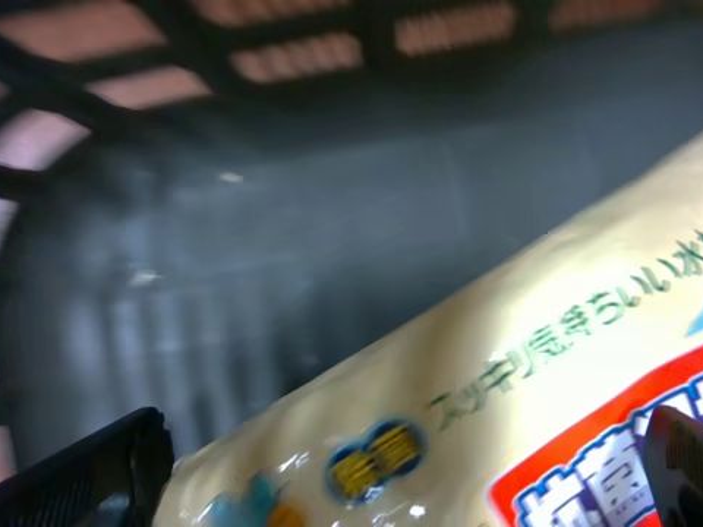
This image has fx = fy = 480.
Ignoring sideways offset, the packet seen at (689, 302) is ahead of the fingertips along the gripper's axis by 1.6 centimeters.
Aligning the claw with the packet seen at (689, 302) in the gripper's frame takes 6.1 centimeters right and 2.1 centimeters up.
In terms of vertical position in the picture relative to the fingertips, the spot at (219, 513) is further down.
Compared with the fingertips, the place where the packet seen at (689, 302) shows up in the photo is higher.
